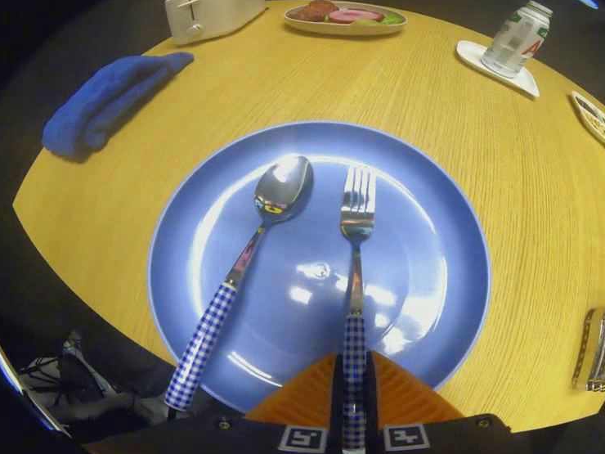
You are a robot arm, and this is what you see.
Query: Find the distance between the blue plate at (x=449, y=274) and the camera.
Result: 5.8 in
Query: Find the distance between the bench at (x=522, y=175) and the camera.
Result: 7.2 in
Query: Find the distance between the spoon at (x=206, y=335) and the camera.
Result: 5.0 in
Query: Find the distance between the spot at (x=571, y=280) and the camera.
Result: 5.6 in
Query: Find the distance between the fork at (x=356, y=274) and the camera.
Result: 6.1 in
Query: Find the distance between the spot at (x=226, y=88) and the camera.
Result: 9.9 in
